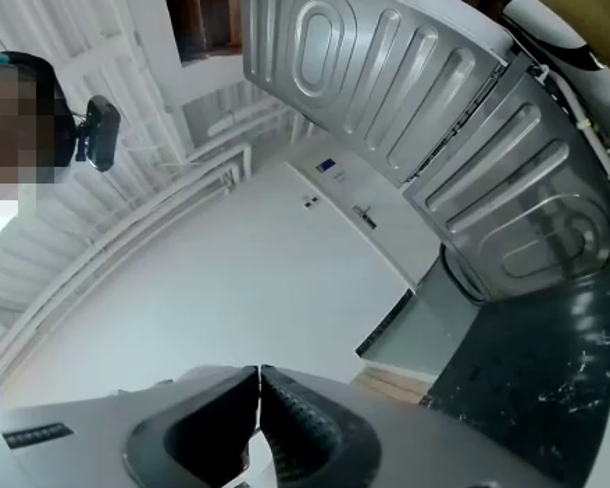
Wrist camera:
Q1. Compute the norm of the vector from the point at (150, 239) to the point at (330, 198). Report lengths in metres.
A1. 2.06 meters

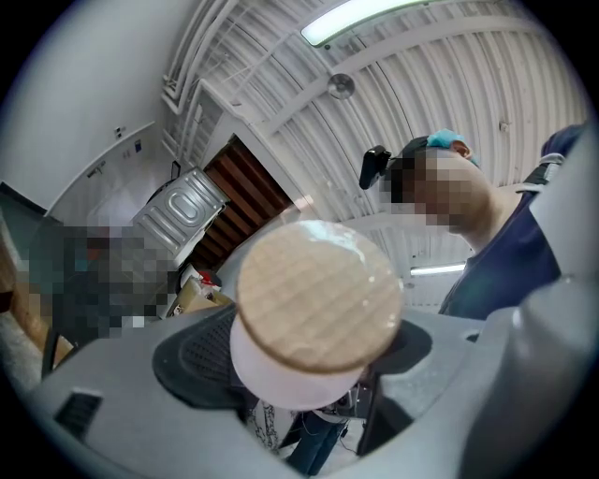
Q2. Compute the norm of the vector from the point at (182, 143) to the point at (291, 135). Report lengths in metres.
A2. 1.92 meters

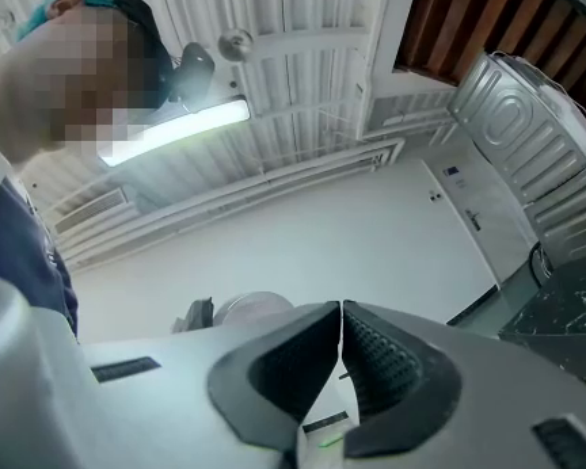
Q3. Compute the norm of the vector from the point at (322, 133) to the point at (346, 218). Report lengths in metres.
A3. 1.05 meters

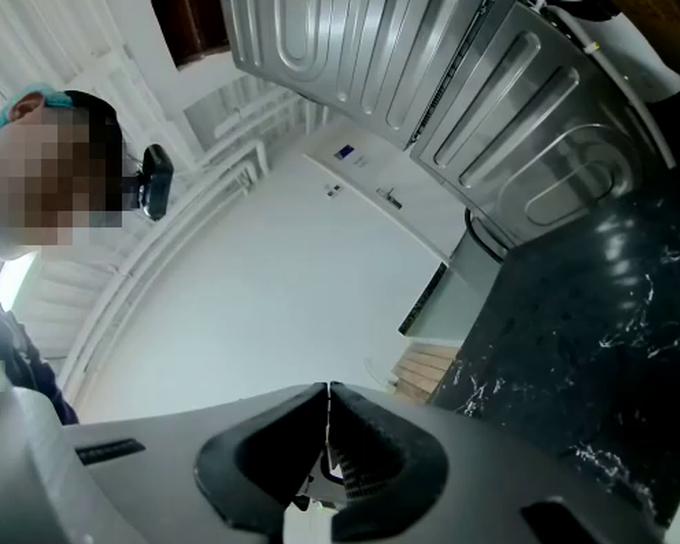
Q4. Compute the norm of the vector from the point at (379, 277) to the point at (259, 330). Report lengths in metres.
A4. 1.26 meters

